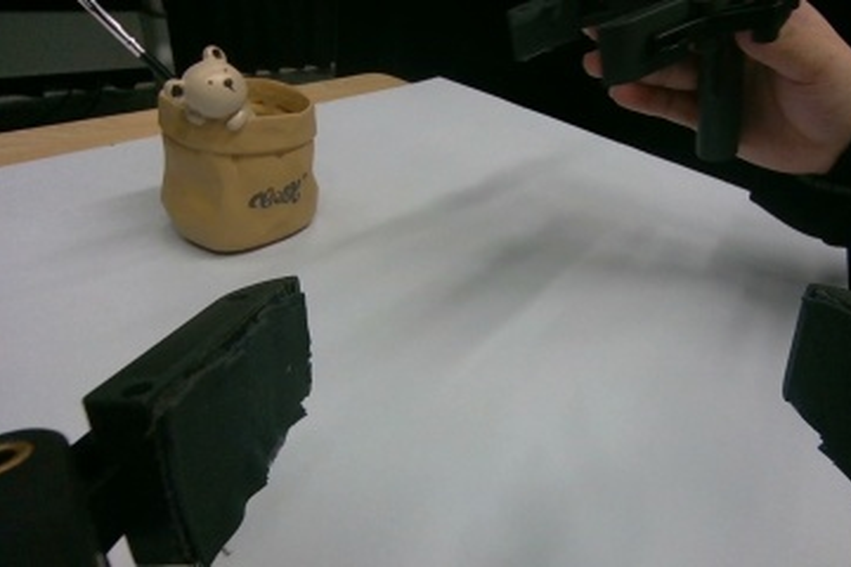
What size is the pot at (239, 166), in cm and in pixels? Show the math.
Actual size ≈ 9.7 cm
Edges: (235, 66), (241, 250)
Apparent size = sqrt((241 - 235)^2 + (250 - 66)^2) = 184 px
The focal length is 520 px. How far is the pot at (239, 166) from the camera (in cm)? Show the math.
Distance from the camera = focal length * actual size / apparent size = 520 * 9.7 / 184 = 27.4 cm
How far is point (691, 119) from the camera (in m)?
0.303
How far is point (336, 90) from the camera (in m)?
0.595
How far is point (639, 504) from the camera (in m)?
0.212
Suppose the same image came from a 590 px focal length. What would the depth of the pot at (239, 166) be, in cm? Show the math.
Distance from the camera = focal length * actual size / apparent size = 590 * 9.7 / 184 = 31.1 cm
